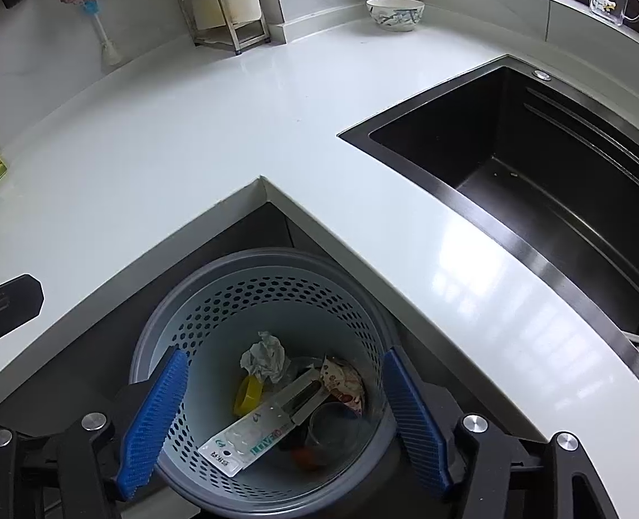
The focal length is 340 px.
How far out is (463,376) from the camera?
0.714ft

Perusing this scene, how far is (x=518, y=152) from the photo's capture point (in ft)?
1.763

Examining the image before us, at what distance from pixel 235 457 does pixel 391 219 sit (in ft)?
0.954

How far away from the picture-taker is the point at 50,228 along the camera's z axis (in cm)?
33.9

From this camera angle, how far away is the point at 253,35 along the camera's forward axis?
0.569 m

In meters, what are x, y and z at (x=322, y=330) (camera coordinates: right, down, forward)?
(0.005, 0.093, 0.445)

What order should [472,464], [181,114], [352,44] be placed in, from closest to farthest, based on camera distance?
1. [472,464]
2. [181,114]
3. [352,44]

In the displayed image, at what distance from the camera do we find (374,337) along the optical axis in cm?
31.8

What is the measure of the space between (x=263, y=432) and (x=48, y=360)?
0.882ft

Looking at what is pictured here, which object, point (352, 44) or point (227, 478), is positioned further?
point (352, 44)

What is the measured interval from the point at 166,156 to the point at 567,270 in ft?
1.999

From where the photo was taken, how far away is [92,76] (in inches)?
22.10

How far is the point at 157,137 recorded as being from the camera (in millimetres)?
415

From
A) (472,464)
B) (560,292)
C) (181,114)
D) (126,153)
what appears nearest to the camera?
(472,464)

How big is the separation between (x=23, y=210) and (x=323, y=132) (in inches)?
18.38

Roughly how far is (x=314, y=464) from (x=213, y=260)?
31.9 cm

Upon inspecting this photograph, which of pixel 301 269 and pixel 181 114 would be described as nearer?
pixel 301 269

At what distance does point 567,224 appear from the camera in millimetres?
491

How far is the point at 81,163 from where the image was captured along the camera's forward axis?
0.422 metres

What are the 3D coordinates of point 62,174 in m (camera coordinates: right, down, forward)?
(-0.401, -0.141, 0.417)

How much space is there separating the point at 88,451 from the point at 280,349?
41.1cm

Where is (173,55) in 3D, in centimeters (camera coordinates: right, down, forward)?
(-33.2, -49.1, 65.7)

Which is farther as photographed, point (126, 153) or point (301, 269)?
point (126, 153)
